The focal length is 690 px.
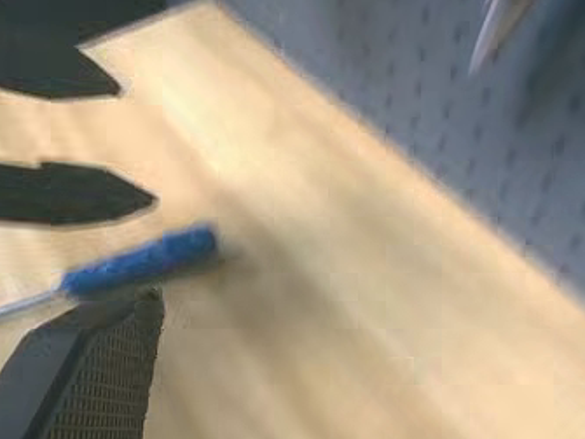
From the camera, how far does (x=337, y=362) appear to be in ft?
1.092

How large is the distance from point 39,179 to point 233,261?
14.9 cm

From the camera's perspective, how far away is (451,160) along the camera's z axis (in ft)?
1.272

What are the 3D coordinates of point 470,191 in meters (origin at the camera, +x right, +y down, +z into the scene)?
(0.099, -0.016, 0.381)

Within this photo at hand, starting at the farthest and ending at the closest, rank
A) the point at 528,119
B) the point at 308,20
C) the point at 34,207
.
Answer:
the point at 308,20 → the point at 528,119 → the point at 34,207

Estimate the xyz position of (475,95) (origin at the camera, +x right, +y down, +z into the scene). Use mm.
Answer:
(92, -62, 345)

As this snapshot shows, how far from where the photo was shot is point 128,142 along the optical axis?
0.475 meters

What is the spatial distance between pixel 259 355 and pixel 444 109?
164 mm

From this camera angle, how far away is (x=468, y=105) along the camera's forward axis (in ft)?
1.157

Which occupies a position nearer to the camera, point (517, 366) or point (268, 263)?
point (517, 366)

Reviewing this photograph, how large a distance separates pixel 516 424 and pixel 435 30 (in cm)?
19.6

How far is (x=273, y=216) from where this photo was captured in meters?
0.408

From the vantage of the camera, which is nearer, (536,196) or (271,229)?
(536,196)

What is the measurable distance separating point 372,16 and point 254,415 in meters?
0.231

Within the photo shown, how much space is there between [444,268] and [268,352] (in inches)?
4.11

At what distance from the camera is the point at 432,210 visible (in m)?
0.397

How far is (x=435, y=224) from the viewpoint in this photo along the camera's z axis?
0.389 m

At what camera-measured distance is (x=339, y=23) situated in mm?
434

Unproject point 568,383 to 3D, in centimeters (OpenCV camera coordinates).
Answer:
(12.7, 7.5, 30.8)

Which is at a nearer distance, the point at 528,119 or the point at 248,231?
the point at 528,119

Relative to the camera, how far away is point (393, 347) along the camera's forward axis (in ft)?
1.098

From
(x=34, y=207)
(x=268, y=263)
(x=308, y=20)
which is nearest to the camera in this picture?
(x=34, y=207)

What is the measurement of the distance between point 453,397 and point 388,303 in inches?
2.44
